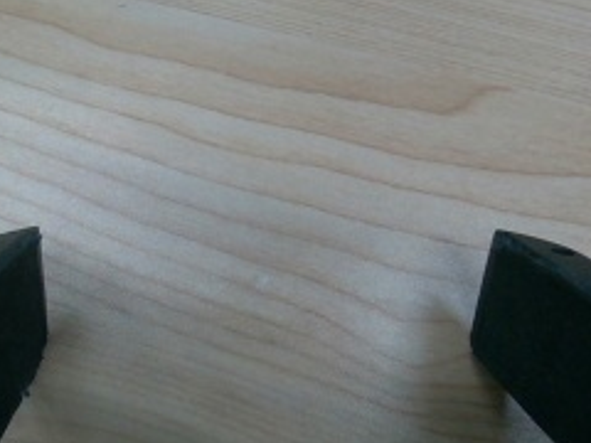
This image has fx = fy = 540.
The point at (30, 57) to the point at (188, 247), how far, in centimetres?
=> Best guess: 6.8 centimetres.
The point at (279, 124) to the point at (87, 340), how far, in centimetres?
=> Best guess: 6.5 centimetres.
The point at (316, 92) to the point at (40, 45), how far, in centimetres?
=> Best guess: 7.1 centimetres.
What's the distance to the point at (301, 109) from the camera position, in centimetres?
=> 13.0 centimetres.
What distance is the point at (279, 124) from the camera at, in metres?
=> It's 0.127 metres away.
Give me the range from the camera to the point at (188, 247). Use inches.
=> About 4.3 inches from the camera.
